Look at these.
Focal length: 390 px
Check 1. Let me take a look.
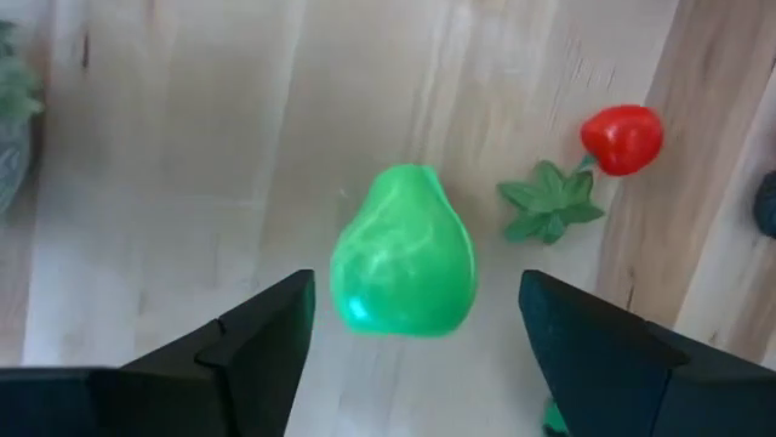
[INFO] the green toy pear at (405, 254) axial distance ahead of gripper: 0.4 inches.
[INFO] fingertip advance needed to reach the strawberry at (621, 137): 1.7 inches.
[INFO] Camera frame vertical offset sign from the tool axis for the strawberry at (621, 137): Up.
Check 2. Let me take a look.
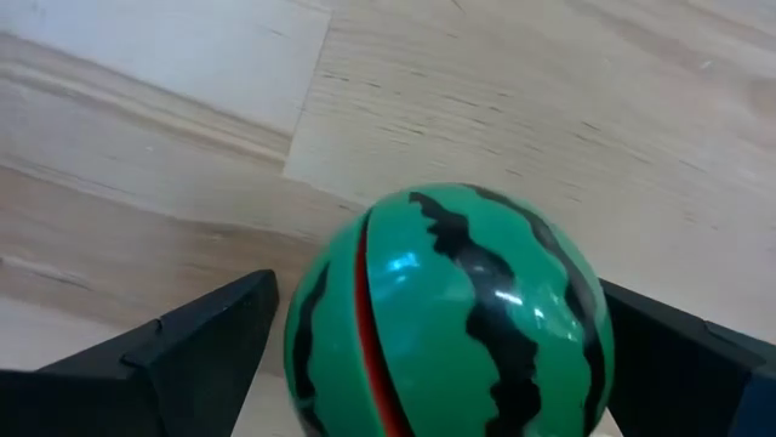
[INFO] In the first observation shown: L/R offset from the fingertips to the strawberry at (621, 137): 2.8 inches right.
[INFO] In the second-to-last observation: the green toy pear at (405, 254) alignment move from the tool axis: 0.2 inches left; 0.3 inches up.
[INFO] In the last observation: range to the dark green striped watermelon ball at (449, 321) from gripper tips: 1.9 inches.
